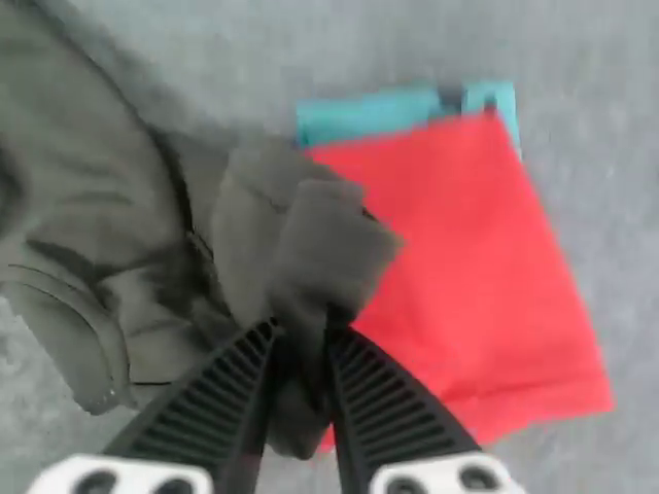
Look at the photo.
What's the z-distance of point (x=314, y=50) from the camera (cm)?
approximately 30.0 centimeters
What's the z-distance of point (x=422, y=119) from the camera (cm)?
approximately 29.3 centimeters
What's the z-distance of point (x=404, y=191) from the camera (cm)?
approximately 23.6 centimeters
